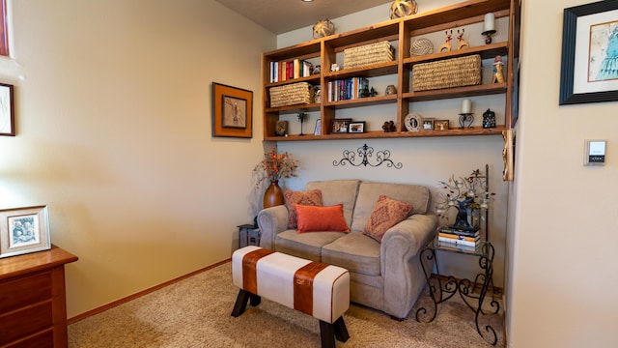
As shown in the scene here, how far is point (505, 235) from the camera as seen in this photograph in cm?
253

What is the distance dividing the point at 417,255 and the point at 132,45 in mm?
2867

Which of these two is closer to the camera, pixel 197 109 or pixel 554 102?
pixel 554 102

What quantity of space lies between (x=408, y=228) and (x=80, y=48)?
2.73m

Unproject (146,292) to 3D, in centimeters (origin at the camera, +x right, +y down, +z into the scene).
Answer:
(-142, 103, 257)

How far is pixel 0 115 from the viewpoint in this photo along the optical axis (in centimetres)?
181

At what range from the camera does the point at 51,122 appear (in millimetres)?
2029

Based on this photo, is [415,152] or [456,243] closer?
[456,243]

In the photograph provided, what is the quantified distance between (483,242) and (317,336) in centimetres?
140

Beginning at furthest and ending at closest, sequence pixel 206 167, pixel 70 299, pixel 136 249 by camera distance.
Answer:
pixel 206 167
pixel 136 249
pixel 70 299

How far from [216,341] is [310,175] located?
7.13 feet

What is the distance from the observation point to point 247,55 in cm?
346

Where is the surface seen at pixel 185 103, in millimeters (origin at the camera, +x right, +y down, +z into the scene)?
(-1194, -679, 2854)

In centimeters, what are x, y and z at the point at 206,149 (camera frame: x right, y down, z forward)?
(-107, -26, 307)

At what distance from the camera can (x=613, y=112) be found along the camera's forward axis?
1283 millimetres

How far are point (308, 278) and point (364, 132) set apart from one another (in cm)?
182

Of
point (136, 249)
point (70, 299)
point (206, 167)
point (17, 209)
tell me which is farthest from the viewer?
point (206, 167)

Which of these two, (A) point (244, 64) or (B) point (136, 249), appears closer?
(B) point (136, 249)

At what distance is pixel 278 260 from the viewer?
205 cm

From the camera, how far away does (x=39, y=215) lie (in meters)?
1.84

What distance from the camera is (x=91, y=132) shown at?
7.32 ft

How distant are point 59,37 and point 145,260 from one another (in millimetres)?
1819

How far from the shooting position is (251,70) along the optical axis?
3525 mm
